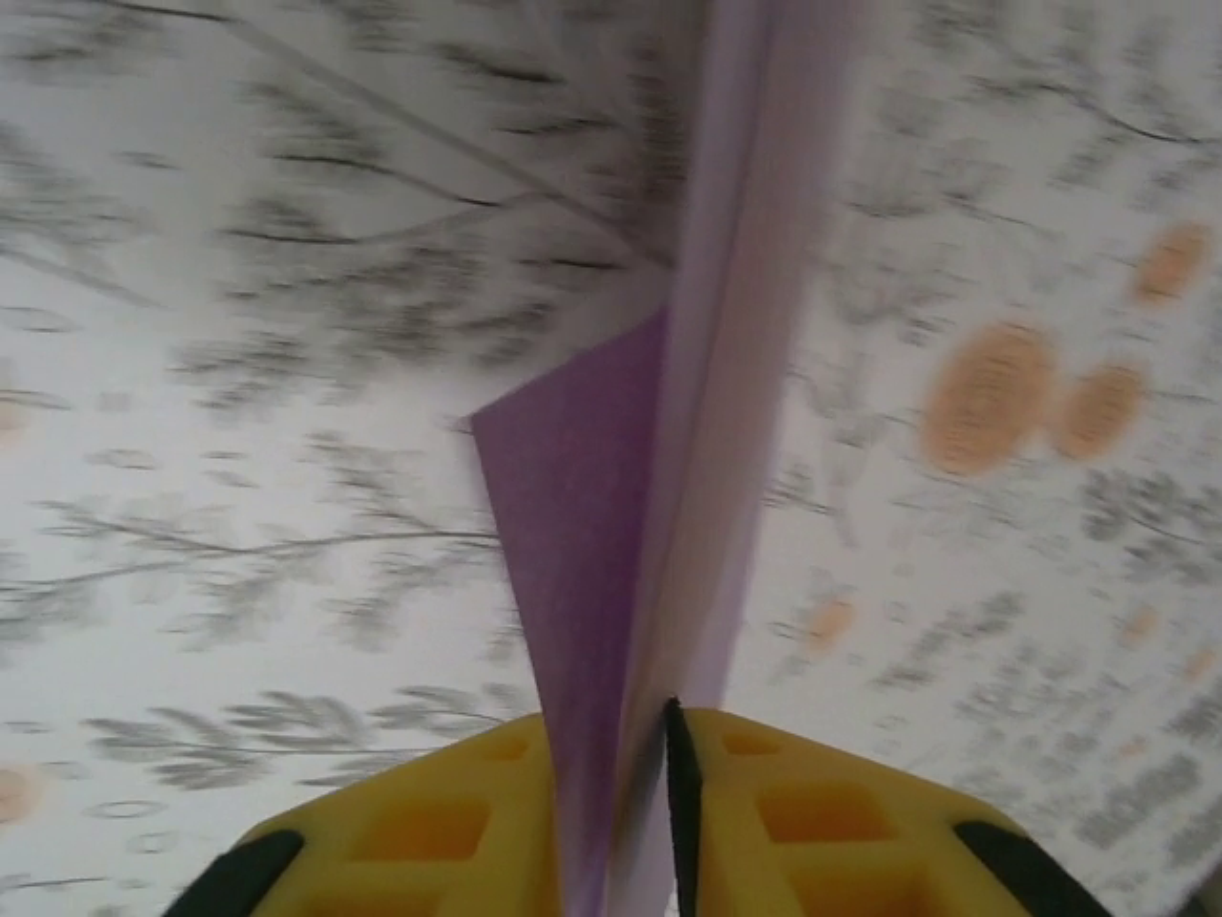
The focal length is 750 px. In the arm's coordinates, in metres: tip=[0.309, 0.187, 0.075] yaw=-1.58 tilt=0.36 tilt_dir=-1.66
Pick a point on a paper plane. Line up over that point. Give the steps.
Paper plane: pixel (573, 497)
Spot straight below the gripper: (509, 513)
Error right in the image ≈ 0.013 m
Error up in the image ≈ 0.001 m
Image right, in the arm's axes = (cos(yaw), sin(yaw)) = (cos(-1.58), sin(-1.58)) = (-0.009, -1.000)
Image up, in the arm's axes = (-sin(yaw), cos(yaw)) = (1.000, -0.009)
Move = error right × image right + error up × image up = 0.013 × (-0.009, -1.000) + 0.001 × (1.000, -0.009) = (0.001, -0.013) m
Target = tip + move = (0.309, 0.187) + (0.001, -0.013) = (0.310, 0.174) m
Length of the move = √(0.001² + (-0.013)²) = 0.013 m
Lined up before the move (within 0.02 m)? 0.013 < 0.02, so yes
